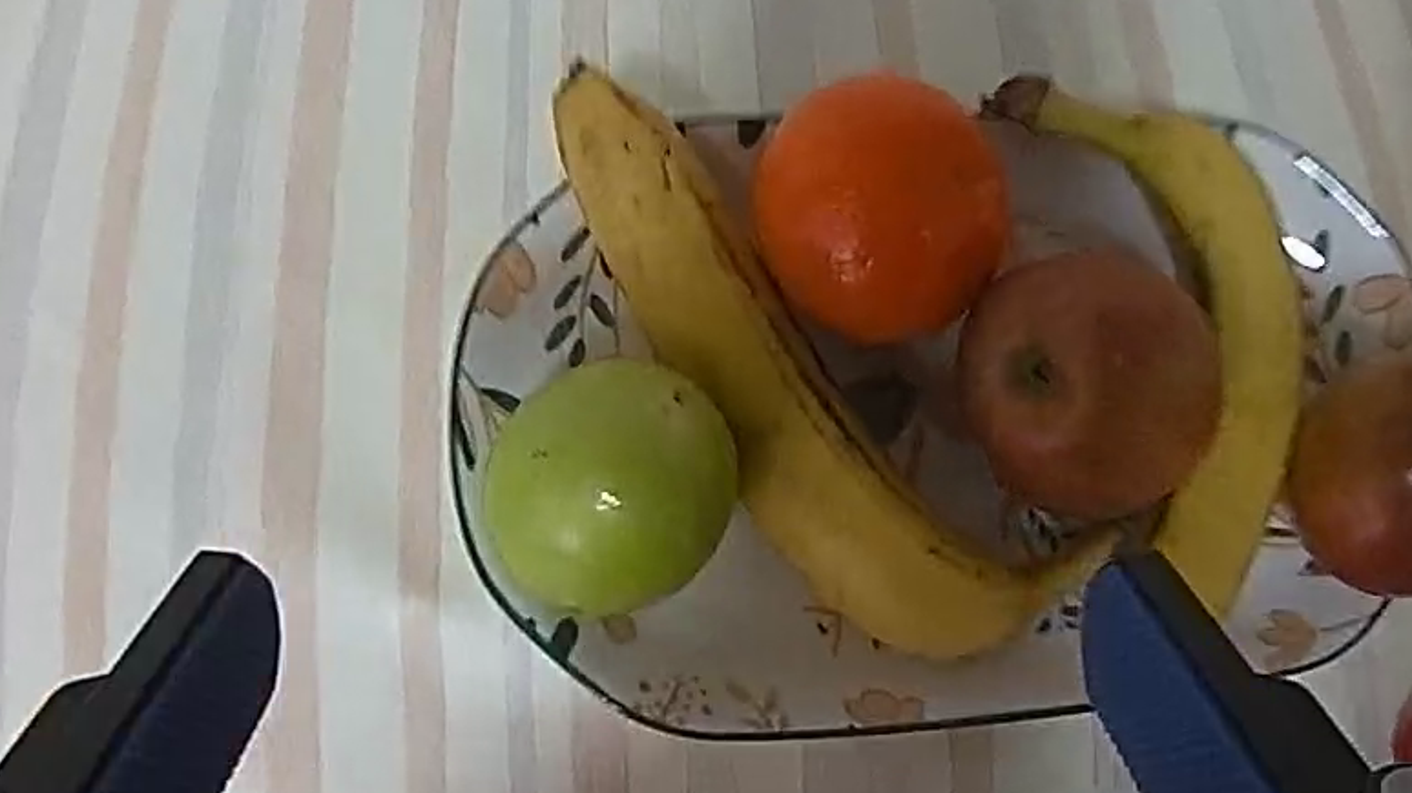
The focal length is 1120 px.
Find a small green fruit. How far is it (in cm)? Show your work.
Pixel: (610, 489)
Opposite edges: (502, 565), (717, 412)
Size in pixels = sqrt((717 - 502)^2 + (565 - 412)^2) = 264 px
Physical size: about 5.8 cm
Depth = focal length * physical size / size in pixels = 1120 * 5.8 / 264 = 24.6 cm
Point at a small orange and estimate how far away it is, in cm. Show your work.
Pixel: (883, 192)
Opposite edges: (839, 83), (922, 334)
Size in pixels = sqrt((922 - 839)^2 + (334 - 83)^2) = 264 px
Physical size: about 6.1 cm
Depth = focal length * physical size / size in pixels = 1120 * 6.1 / 264 = 25.9 cm
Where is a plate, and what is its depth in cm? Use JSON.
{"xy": [741, 653], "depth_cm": 26.2}
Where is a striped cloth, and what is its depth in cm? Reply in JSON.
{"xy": [31, 241], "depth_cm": 31.1}
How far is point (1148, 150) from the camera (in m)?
0.279
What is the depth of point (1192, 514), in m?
0.249
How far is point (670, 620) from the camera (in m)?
0.266
